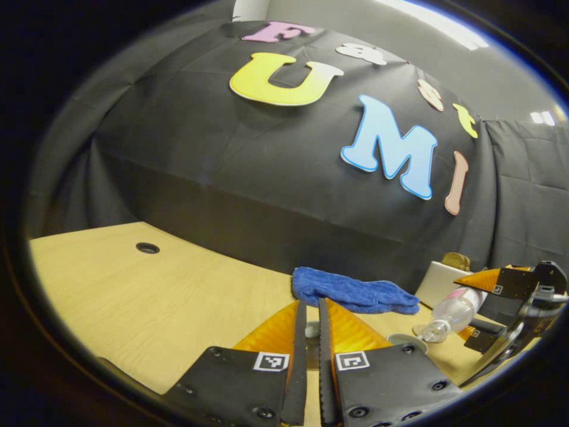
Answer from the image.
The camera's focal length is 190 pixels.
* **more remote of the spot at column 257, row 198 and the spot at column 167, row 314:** spot at column 257, row 198
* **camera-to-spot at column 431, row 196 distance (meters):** 0.536
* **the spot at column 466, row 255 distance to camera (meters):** 0.526
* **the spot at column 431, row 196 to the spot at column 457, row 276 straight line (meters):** 0.345
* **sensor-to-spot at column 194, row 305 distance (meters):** 0.227
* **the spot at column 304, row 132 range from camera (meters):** 0.500
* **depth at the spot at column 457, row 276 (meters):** 0.353
